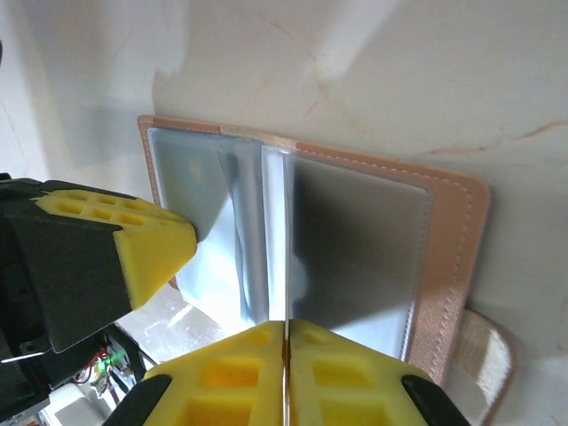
> Depth order question: does the spot at (x=431, y=98) come after the spot at (x=472, y=383) going away from the camera? Yes or no?
No
> Tell me the distance from the viewpoint to the spot at (x=545, y=166). I need it in centimeters.
About 7.7 cm
> What's the range from the camera to the spot at (x=96, y=318) in centimeters?
About 14.0 cm
> The spot at (x=421, y=202) and the spot at (x=188, y=315): which is further from the camera?
The spot at (x=188, y=315)
